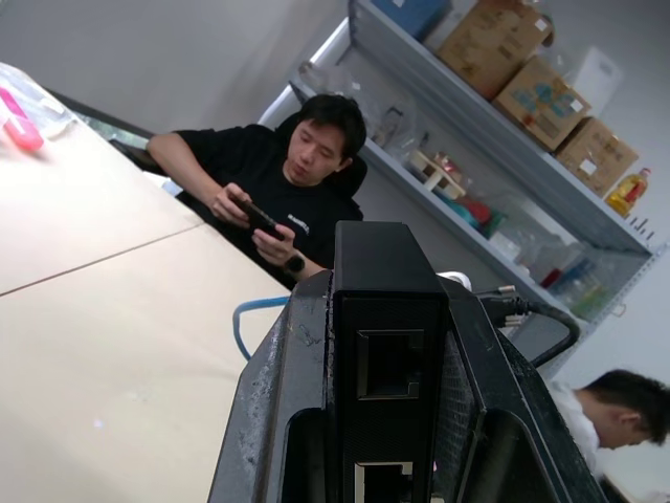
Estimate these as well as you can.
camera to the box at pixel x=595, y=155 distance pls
146.6 cm from the camera.

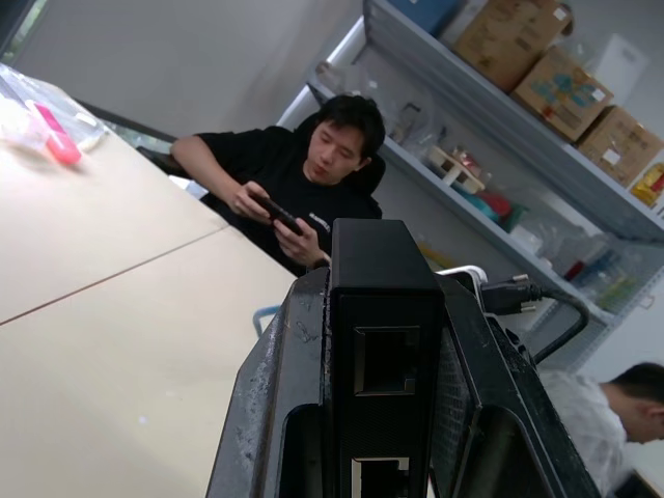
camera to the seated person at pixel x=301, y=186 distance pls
112.6 cm from the camera.

